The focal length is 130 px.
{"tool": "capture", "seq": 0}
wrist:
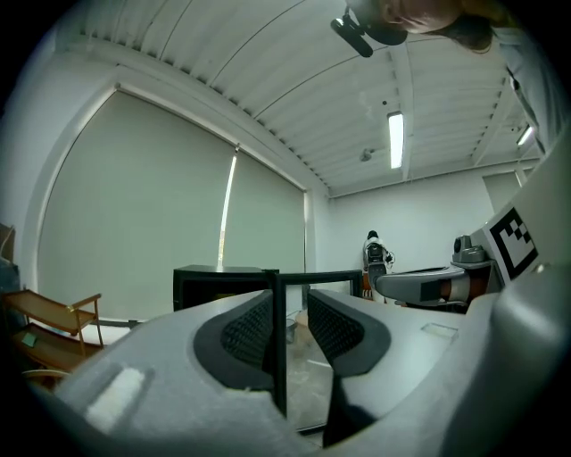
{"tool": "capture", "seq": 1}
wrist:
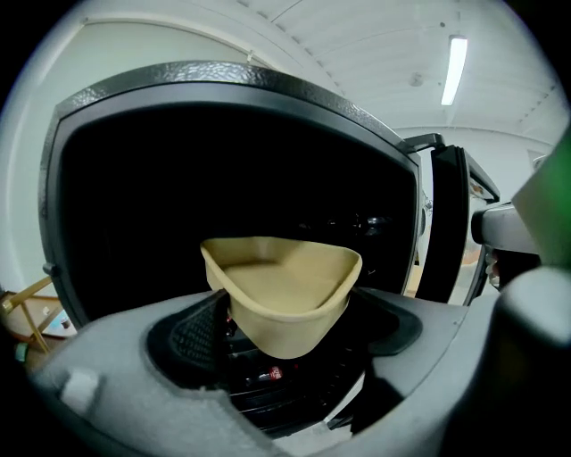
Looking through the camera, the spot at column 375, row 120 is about 0.1 metres away.
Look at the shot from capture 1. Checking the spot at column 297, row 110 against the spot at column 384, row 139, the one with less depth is the spot at column 297, row 110.
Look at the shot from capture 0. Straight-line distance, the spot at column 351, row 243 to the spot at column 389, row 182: 1.7 metres.
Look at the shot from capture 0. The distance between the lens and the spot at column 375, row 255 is 2.2 metres.
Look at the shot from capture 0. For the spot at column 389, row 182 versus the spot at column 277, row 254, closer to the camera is the spot at column 277, row 254.
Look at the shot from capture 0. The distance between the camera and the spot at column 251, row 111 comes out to 1.4 metres.
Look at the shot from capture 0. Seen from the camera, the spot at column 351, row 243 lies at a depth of 3.0 metres.
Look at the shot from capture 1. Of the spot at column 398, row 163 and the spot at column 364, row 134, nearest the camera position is the spot at column 364, row 134.
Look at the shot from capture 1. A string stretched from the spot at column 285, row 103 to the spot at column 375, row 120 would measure 0.1 metres.
